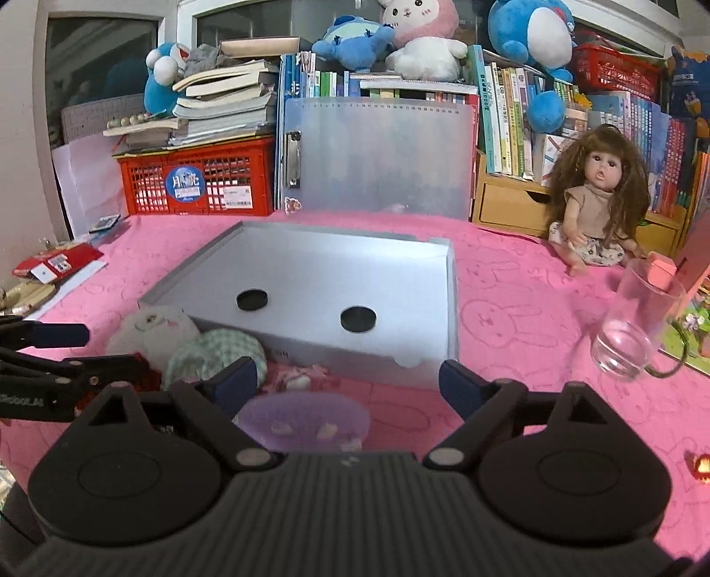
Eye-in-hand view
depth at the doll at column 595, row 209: 16 inches.
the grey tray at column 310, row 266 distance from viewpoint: 16 inches.
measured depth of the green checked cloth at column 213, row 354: 8 inches.
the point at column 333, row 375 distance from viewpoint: 10 inches.
